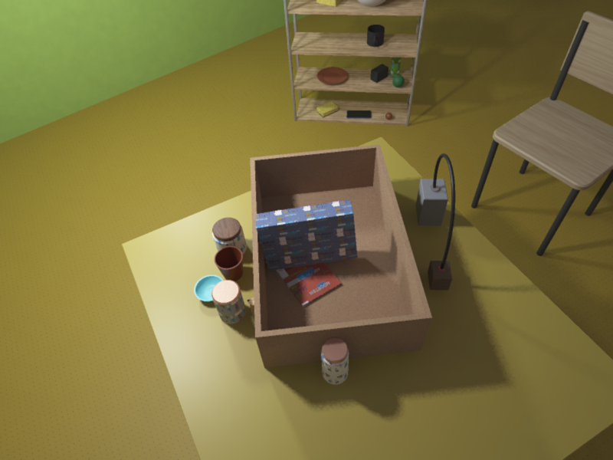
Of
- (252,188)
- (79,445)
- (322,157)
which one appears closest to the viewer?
(252,188)

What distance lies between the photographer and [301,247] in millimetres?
1271

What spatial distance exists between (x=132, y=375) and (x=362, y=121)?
1.85 metres

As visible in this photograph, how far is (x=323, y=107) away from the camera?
2832 mm

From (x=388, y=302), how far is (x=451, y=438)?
0.37 m

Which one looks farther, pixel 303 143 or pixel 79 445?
pixel 303 143

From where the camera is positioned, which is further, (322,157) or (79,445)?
(79,445)

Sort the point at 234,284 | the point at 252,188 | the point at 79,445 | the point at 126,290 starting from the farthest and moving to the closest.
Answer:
the point at 126,290, the point at 79,445, the point at 252,188, the point at 234,284

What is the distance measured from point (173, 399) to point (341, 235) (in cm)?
103.0

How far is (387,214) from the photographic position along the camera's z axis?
1.35 meters

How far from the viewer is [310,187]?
151.8cm

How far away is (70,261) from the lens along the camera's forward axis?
2.23 metres

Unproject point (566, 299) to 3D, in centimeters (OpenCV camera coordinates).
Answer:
(110.8, 29.5, 196.9)

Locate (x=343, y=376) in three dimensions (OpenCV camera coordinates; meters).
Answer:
(0.089, 0.350, 1.102)

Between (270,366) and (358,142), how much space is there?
5.858 ft

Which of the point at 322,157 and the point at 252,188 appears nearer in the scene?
the point at 252,188

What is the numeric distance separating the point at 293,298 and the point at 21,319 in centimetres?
145.7

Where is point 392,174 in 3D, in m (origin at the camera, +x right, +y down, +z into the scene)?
(0.294, -0.189, 1.576)

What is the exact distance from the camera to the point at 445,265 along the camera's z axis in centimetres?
125.9

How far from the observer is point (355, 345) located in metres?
1.11

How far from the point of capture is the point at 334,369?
41.47 inches

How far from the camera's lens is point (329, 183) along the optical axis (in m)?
1.51

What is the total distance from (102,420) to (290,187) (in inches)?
45.05
